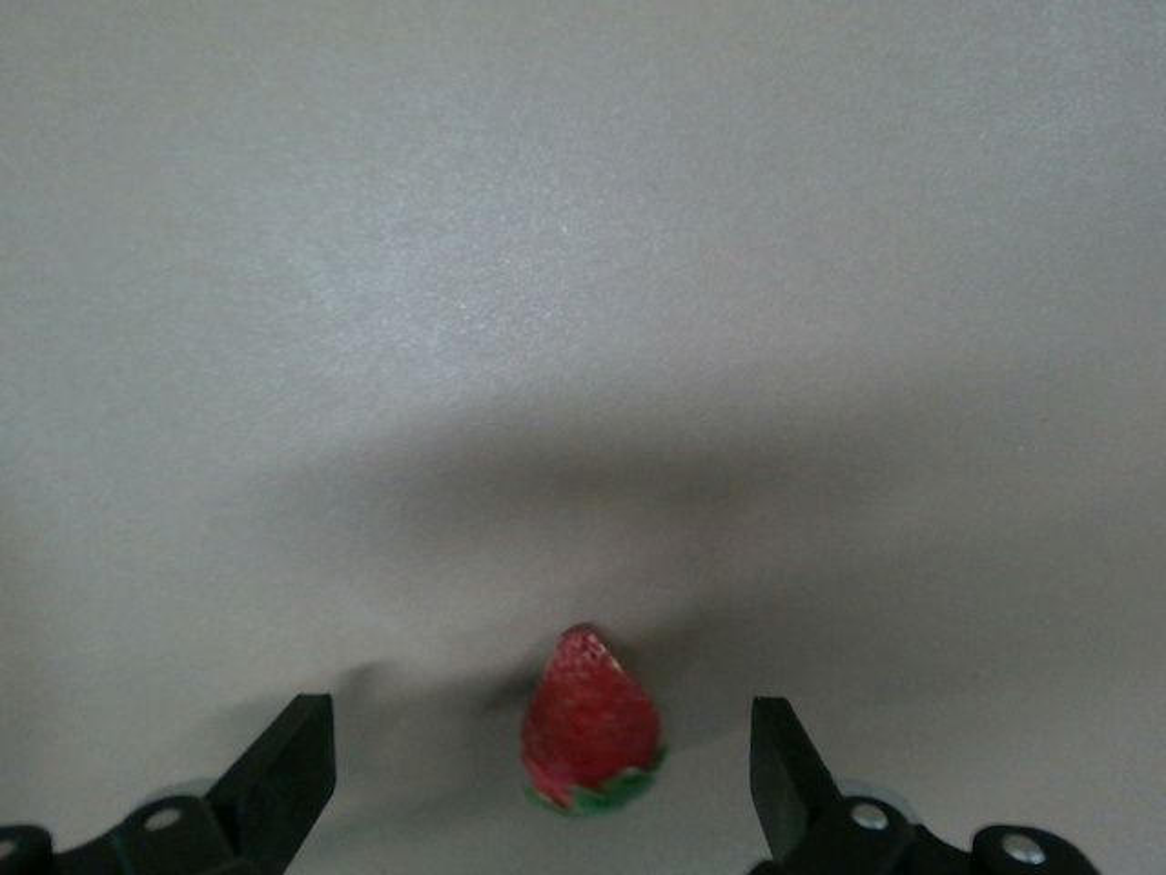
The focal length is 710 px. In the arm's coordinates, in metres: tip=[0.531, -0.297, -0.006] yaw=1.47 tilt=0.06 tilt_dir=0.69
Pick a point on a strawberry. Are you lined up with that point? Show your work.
Strawberry: pixel (593, 755)
Where the gripper would land: (544, 712)
Error right in the image ≈ 0.011 m
Error up in the image ≈ 0.002 m
Image right, in the arm's axes = (cos(yaw), sin(yaw)) = (cos(1.47), sin(1.47)) = (0.101, 0.995)
Image up, in the arm's axes = (-sin(yaw), cos(yaw)) = (-0.995, 0.101)
Move = error right · image right + error up · image up = 0.011 · (0.101, 0.995) + 0.002 · (-0.995, 0.101) = (-0.001, 0.011) m
Goal = tip + move = (0.531, -0.297) + (-0.001, 0.011) = (0.530, -0.286) m
Distance to move = √((-0.001)² + 0.011²) = 0.011 m
Lined up (within 0.02 m)? 0.011 < 0.02, so yes
